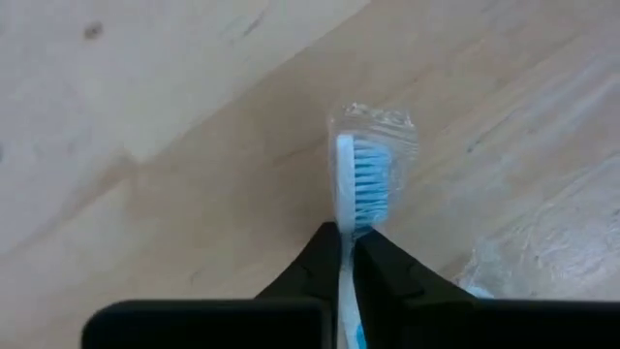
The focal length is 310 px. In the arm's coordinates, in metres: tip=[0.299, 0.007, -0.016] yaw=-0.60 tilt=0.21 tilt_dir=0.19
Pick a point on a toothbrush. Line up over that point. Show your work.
Toothbrush: at (362, 155)
Going straight down, the gripper lands at: (341, 231)
Offset right in the picture ≈ 0.002 m
Offset up in the picture ≈ 0.029 m
Picture right, in the arm's axes = (cos(yaw), sin(yaw)) = (cos(-0.60), sin(-0.60)) = (0.825, -0.565)
Picture up, in the arm's axes = (-sin(yaw), cos(yaw)) = (0.565, 0.825)
Move = offset right × picture right + offset up × picture up = 0.002 × (0.825, -0.565) + 0.029 × (0.565, 0.825) = (0.018, 0.023) m
Target = tip + move = (0.299, 0.007) + (0.018, 0.023) = (0.317, 0.030) m
Distance to move = √(0.018² + 0.023²) = 0.029 m
Lined up already (within 0.02 m)? 0.029 ≥ 0.02, so no
